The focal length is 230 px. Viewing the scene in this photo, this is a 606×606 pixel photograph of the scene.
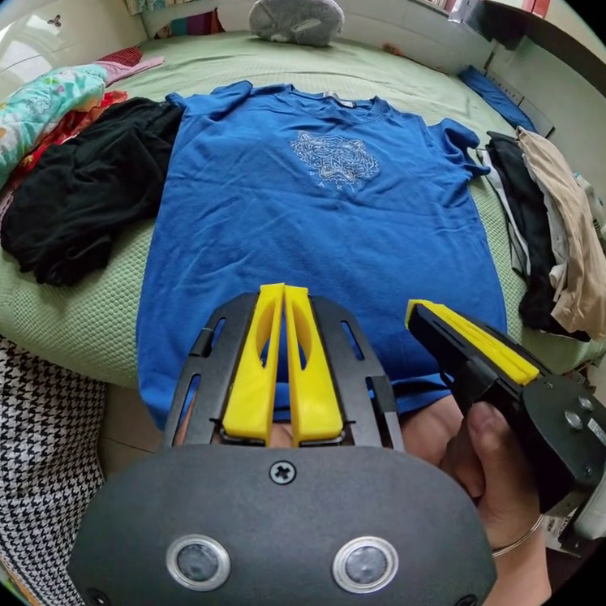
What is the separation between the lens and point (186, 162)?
266mm

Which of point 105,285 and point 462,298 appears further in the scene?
point 462,298

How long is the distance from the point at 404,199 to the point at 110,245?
0.45 meters

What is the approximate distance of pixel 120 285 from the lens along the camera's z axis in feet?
0.79

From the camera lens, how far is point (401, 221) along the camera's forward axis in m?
0.31

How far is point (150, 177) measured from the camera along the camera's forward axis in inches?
9.69

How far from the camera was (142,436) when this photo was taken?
1.887 ft

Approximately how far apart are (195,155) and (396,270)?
1.089ft

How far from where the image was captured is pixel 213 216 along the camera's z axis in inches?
10.53

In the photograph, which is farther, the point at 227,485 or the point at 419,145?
the point at 419,145

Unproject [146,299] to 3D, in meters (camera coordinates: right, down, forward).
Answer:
(-0.191, -0.003, 0.236)

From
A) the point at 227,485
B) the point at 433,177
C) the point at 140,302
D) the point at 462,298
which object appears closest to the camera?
the point at 227,485

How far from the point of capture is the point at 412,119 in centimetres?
41.5

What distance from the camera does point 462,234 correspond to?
0.31 meters

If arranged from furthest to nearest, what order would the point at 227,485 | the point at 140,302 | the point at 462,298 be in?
the point at 462,298 → the point at 140,302 → the point at 227,485

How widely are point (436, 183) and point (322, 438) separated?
447mm

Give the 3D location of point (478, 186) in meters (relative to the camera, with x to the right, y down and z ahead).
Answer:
(0.374, -0.239, 0.358)

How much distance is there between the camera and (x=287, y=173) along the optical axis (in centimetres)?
30.1

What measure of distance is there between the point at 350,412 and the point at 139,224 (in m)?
0.35

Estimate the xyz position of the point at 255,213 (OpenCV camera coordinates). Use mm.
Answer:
(-61, -116, 277)

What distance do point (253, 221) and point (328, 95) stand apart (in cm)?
38.9

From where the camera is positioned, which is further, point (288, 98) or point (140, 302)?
point (288, 98)

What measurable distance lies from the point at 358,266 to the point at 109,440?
0.98m
